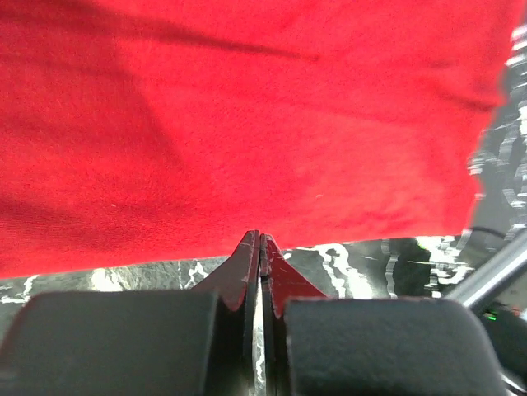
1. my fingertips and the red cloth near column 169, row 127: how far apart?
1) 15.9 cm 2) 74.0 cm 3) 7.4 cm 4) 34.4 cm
3
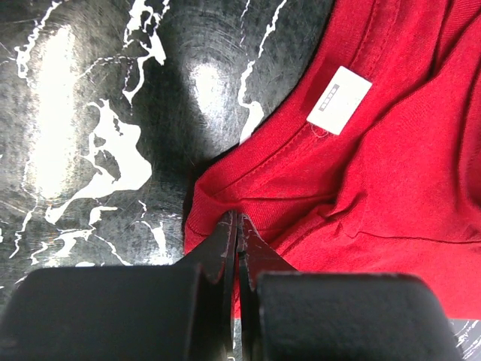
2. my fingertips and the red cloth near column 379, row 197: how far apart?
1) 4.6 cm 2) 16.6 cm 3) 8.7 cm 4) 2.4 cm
3
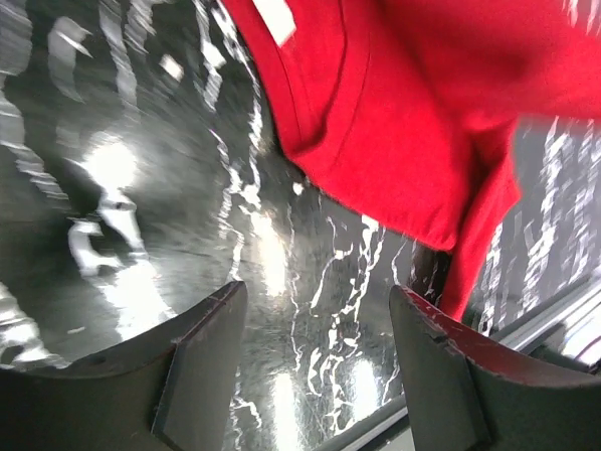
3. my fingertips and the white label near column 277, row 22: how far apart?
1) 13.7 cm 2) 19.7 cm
1
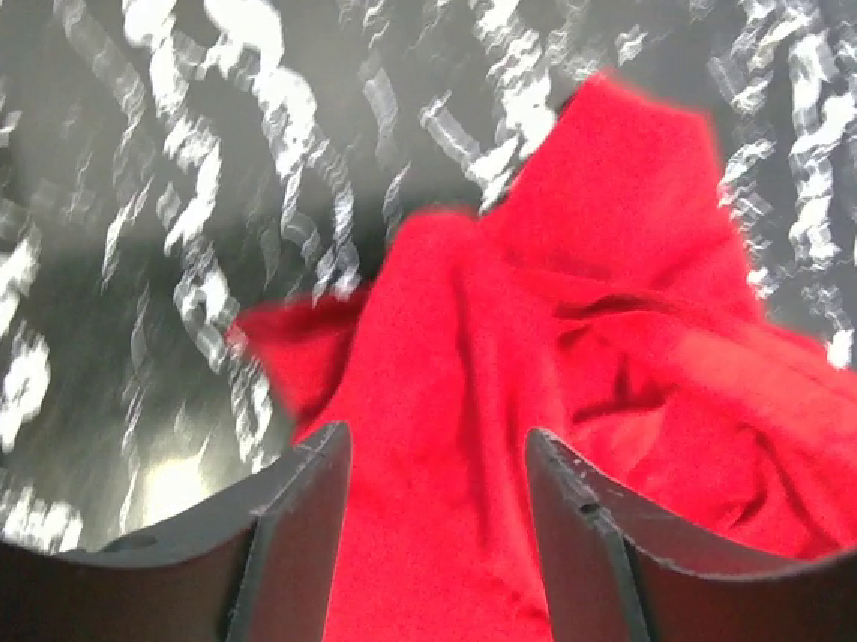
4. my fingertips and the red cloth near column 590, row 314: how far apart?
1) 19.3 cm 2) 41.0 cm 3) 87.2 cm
1
